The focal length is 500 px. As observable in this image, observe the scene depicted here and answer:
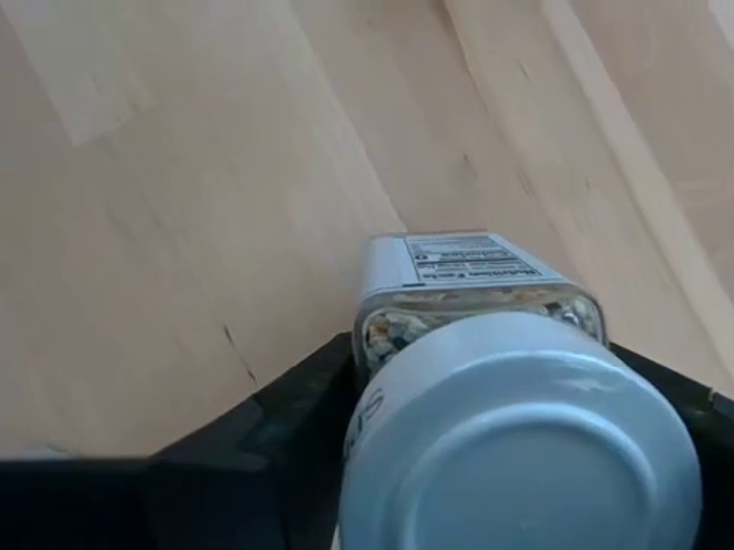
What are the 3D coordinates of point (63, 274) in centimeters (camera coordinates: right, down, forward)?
(-11.1, 0.0, 19.2)

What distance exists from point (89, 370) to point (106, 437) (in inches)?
0.99

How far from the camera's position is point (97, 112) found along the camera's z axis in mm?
194

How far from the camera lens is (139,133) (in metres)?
0.193

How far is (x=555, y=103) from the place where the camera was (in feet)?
0.598

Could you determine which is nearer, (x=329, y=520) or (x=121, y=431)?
(x=329, y=520)

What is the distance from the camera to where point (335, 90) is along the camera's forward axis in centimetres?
18.8

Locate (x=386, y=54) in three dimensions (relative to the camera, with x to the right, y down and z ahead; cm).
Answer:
(0.7, -8.4, 18.8)

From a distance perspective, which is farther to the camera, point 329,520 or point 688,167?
point 688,167

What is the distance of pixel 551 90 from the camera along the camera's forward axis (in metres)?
0.183

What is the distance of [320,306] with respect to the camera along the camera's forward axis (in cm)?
18.5

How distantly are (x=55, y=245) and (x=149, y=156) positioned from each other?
0.154 feet

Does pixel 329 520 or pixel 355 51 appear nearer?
pixel 329 520

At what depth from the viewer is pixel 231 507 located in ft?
0.154

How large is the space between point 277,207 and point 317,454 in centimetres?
12.7

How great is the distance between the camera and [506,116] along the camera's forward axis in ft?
0.601

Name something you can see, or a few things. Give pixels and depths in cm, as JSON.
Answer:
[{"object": "white cap", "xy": [525, 459], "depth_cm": 5.4}]

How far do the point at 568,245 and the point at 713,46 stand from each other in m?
0.097
